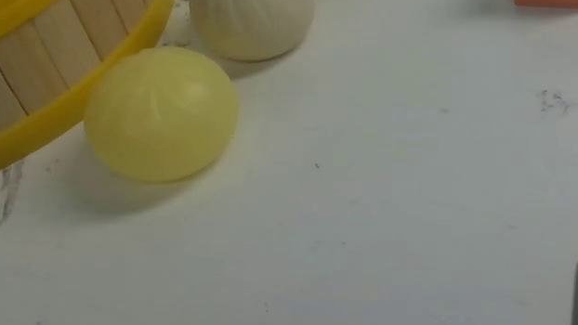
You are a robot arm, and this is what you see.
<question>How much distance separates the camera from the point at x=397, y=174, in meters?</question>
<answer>0.289 m.</answer>
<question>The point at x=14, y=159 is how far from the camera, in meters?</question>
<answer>0.346 m.</answer>
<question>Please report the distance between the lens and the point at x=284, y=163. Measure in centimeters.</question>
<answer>30.7 cm.</answer>
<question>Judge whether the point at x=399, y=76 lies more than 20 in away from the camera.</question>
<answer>No.</answer>
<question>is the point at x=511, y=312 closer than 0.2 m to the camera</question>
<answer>No.</answer>
